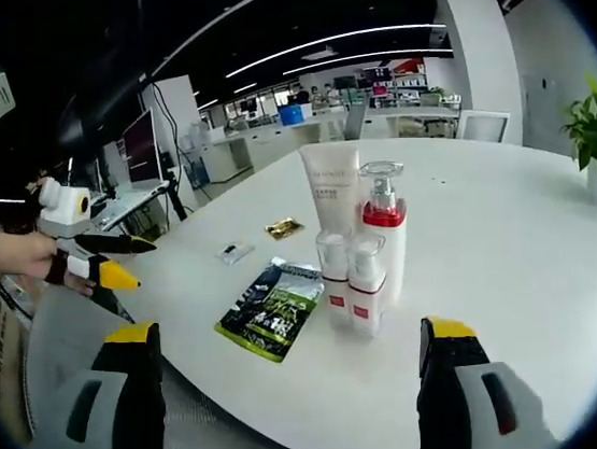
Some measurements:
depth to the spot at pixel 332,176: 0.207 m
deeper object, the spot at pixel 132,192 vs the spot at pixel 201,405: The spot at pixel 132,192
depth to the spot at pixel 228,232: 0.511 m
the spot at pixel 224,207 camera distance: 0.667 m
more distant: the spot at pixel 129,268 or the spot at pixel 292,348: The spot at pixel 129,268
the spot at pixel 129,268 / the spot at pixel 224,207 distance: 0.339 m
